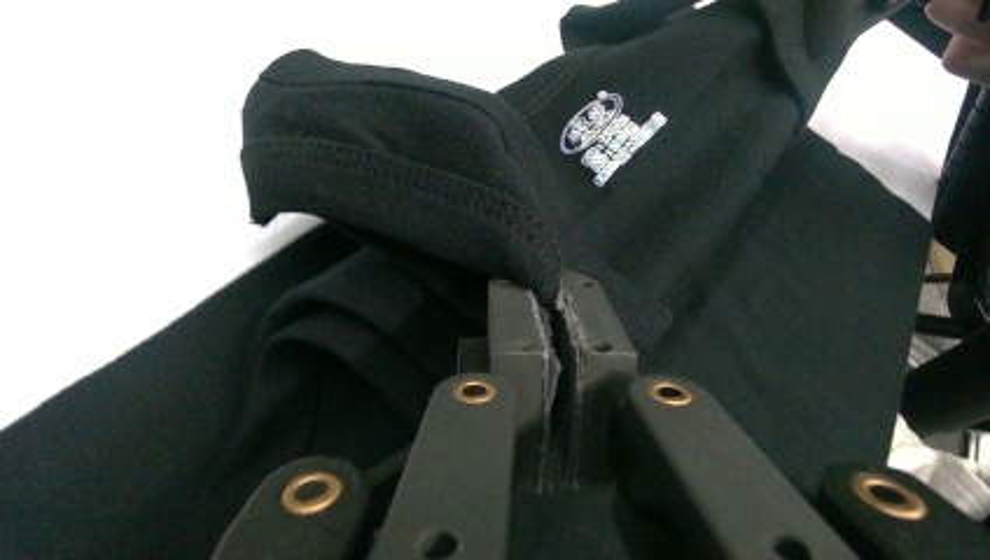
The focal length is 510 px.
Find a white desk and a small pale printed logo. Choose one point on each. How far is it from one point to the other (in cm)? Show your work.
White desk: pixel (117, 141), depth ≈ 16.1 cm
Small pale printed logo: pixel (612, 124), depth ≈ 16.3 cm
Difference across the image ≈ 15.9 cm
Depth difference = 16.3 - 16.1 = 0.2 cm
Straight-line distance = sqrt(difference across the image^2 + depth difference^2) = sqrt(15.9^2 + 0.2^2) = 15.9 cm
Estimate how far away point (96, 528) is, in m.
0.114
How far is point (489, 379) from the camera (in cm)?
7.4
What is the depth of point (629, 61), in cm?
17.1
